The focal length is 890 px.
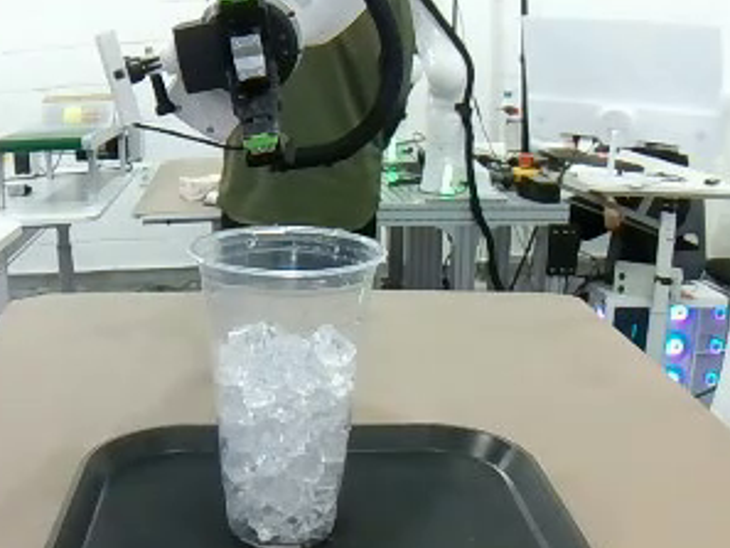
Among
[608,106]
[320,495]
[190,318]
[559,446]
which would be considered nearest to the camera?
[320,495]

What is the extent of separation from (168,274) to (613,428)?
11.037ft

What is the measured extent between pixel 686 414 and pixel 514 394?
132mm

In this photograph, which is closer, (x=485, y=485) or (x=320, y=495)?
(x=320, y=495)

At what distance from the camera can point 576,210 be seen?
289.7cm

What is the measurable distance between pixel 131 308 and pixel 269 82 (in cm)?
31.7

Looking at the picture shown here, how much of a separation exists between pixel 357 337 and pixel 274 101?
0.264 m

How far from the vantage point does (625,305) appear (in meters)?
2.689

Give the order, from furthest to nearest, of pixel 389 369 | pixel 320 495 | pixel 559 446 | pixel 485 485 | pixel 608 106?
pixel 608 106 → pixel 389 369 → pixel 559 446 → pixel 485 485 → pixel 320 495

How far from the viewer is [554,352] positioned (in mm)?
746

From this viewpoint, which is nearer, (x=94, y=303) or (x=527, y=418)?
(x=527, y=418)

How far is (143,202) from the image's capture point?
7.581 feet

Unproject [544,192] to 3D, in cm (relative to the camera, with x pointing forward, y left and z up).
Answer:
(250.3, -51.2, 23.5)

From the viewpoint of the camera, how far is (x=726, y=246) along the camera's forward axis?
13.240ft

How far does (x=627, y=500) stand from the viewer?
1.634ft

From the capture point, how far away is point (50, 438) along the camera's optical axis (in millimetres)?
547

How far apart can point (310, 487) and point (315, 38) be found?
46.6cm

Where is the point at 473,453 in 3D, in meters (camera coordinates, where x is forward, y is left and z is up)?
(0.541, -0.068, -0.109)

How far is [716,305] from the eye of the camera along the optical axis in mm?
2769

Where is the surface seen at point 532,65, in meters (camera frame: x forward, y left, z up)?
(2.655, -0.519, 0.638)

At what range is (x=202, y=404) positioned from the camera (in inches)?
24.11

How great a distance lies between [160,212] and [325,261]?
1833 mm
